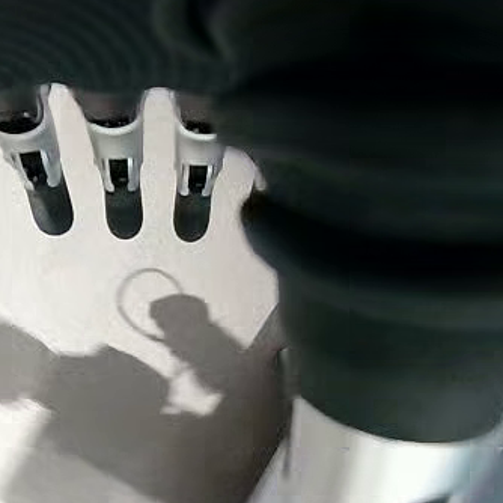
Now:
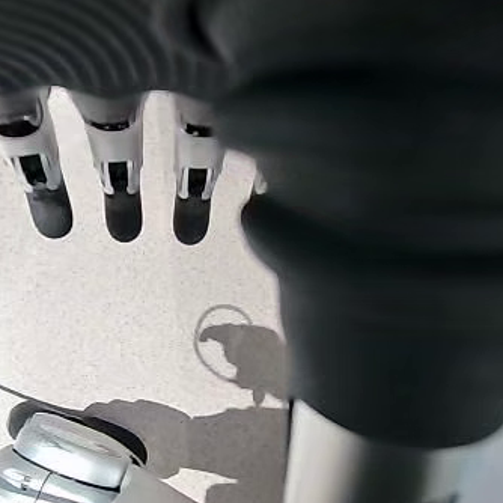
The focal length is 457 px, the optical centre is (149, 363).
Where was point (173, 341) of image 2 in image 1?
[48, 248]
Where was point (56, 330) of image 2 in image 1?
out of view
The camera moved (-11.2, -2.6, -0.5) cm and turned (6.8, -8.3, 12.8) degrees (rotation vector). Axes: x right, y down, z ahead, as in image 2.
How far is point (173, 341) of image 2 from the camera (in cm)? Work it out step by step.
In image 1: (48, 248)
Lens distortion: small
Without the rotation = (48, 248) rotated by (-6.8, 8.3, -12.8) degrees = (101, 323)
Parallax in x = 101 - 173 = -72 px
Pixels from centre = 101 - 149 = -48 px
Depth = (focal length * move right - pixels from centre * move ahead) / parallax = (457 * (-11.2) - (-48) * (-0.5)) / (-72) = (-5118.4 - 24) / (-72) = -5142.4 / (-72) = 71.4 cm
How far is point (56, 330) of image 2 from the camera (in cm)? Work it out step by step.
In image 1: out of view, so can't triangulate
Depth by eye ≈ 66.1 cm
